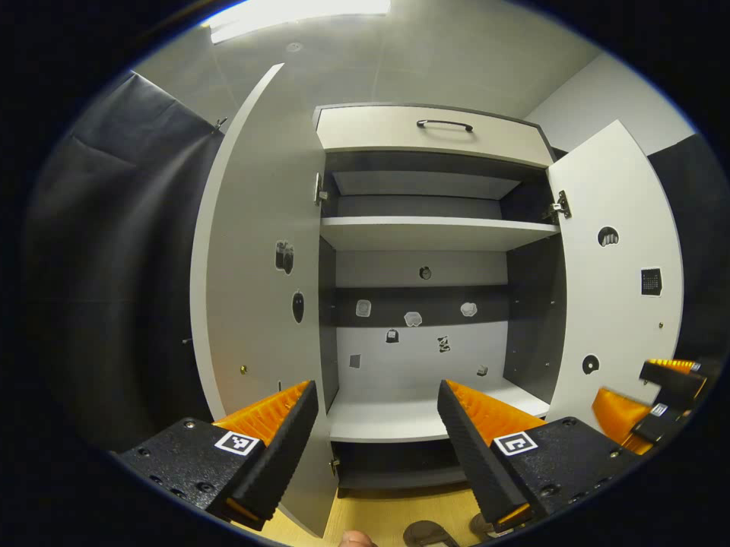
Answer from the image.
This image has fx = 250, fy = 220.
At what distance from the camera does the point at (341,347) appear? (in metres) 0.709m
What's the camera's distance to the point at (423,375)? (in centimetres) 68.0cm
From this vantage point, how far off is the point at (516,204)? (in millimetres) 609mm
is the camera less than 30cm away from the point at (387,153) no
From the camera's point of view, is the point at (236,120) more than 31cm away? no
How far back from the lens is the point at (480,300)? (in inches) 26.7in
